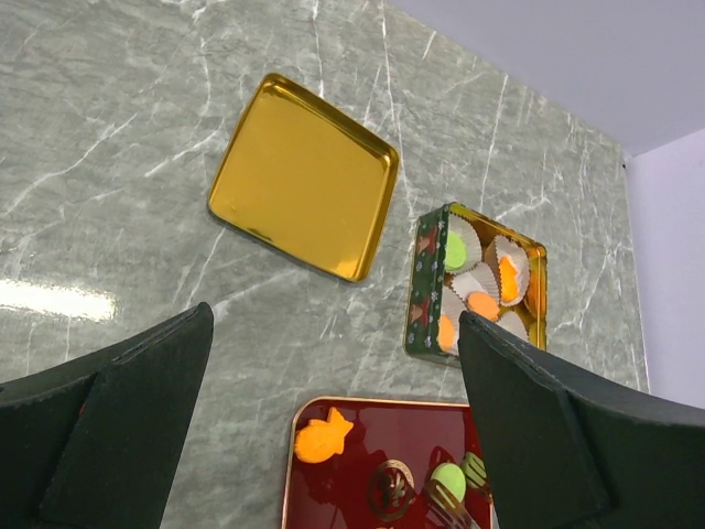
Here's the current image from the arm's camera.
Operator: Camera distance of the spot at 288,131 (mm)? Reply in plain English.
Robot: Roughly 447 millimetres.
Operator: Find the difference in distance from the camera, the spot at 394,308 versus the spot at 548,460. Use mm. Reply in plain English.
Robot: The spot at 394,308 is 391 millimetres farther back.
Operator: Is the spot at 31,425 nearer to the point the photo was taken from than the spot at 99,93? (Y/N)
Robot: Y
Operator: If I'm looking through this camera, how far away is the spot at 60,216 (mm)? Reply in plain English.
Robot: The spot at 60,216 sits about 328 millimetres away.
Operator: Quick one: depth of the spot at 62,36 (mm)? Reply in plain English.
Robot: About 355 millimetres.
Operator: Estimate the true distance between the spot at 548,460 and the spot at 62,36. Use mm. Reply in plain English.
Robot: Estimated: 452 millimetres.
